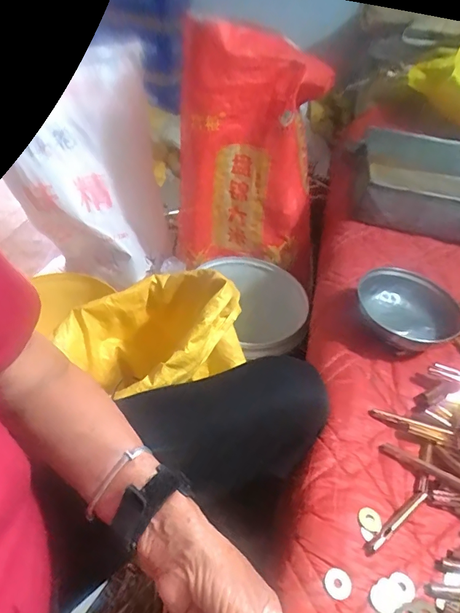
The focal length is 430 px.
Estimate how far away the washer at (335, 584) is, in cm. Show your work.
Endpoints: (337, 568), (337, 600)
Real span ≈ 2.9 cm
Apparent span = 600 - 568 = 32 px
Distance = focal length · real span / apparent span = 430 · 2.9 / 32 = 39.0 cm
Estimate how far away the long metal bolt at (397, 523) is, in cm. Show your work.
Endpoints: (424, 492), (366, 552)
Real span ≈ 8.1 cm
Apparent span = √((424 - 366)² + (552 - 492)²) = 83 px
Distance = focal length · real span / apparent span = 430 · 8.1 / 83 = 42.0 cm
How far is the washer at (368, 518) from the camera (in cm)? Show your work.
Endpoints: (369, 507), (369, 531)
Real span ≈ 2.4 cm
Apparent span = 531 - 507 = 24 px
Distance = focal length · real span / apparent span = 430 · 2.4 / 24 = 43.0 cm
